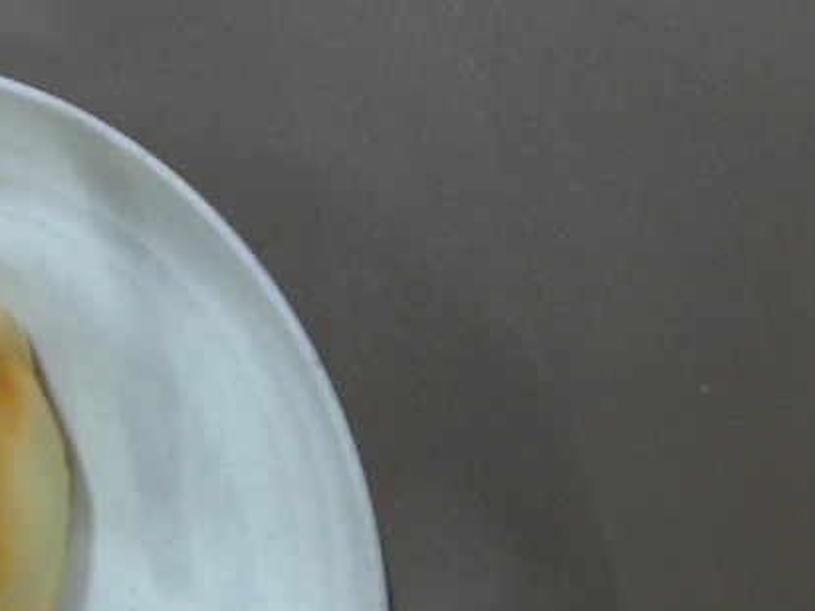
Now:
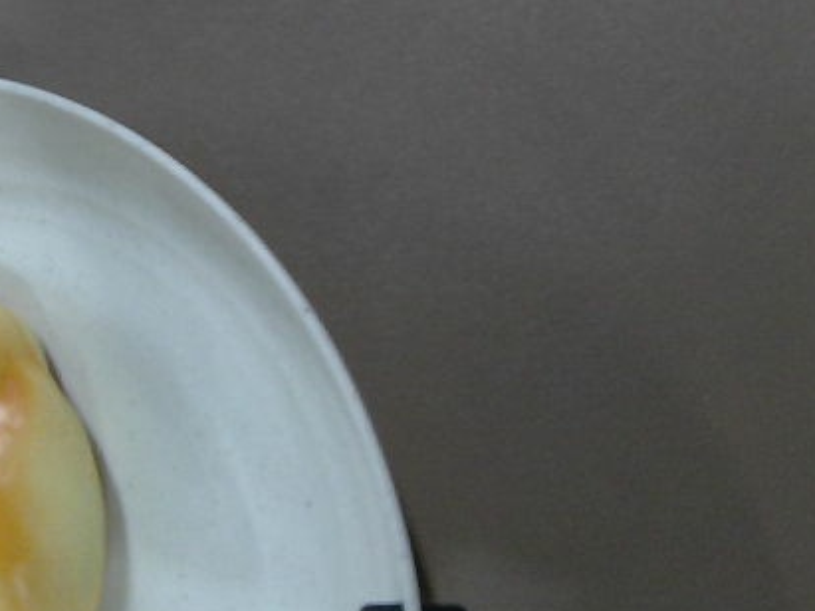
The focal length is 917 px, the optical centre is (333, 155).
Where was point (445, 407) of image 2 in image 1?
[361, 438]
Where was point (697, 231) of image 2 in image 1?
[610, 295]
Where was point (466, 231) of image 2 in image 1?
[397, 274]
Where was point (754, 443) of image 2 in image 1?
[644, 499]
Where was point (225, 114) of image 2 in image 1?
[182, 141]
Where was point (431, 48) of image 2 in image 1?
[380, 98]
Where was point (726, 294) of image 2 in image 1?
[632, 357]
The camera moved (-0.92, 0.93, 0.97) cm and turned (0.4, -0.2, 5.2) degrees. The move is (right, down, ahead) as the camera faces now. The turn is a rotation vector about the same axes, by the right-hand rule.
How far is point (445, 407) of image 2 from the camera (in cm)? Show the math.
Same point in image 1: (361, 438)
Lens distortion: small
Corrected for the turn = (361, 438) rotated by (-0.4, 0.2, -5.2) degrees = (390, 441)
Parallax in x = 390 − 445 = -55 px
Pixels from centre = 390 − 333 = 57 px
Depth = (focal length × move right − pixels from centre × move ahead) / parallax = (917 × (-0.92) − 57 × 0.97) / (-55) = (-843.64 − 55.29) / (-55) = -898.93 / (-55) = 16.3 cm
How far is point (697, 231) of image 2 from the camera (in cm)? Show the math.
Same point in image 1: (610, 295)
Lens distortion: small
Corrected for the turn = (610, 295) rotated by (-0.4, 0.2, -5.2) degrees = (626, 276)
Parallax in x = 626 − 697 = -71 px
Pixels from centre = 626 − 333 = 293 px
Depth = (focal length × move right − pixels from centre × move ahead) / parallax = (917 × (-0.92) − 293 × 0.97) / (-71) = (-843.64 − 284.21) / (-71) = -1127.85 / (-71) = 15.9 cm
